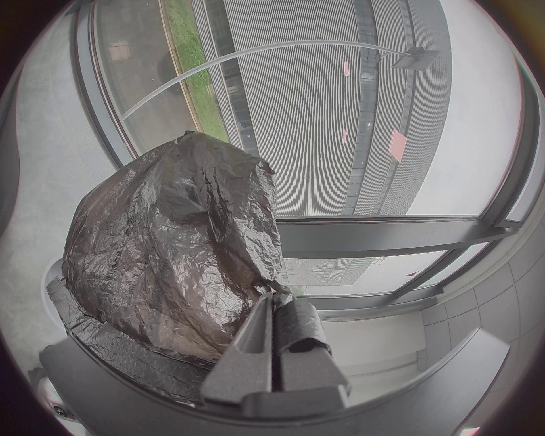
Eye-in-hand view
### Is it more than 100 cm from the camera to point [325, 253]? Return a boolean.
False

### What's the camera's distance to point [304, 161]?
~46.5 cm

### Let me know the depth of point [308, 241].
~59.2 cm

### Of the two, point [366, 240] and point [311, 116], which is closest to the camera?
Point [311, 116]

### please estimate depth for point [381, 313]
~159.5 cm

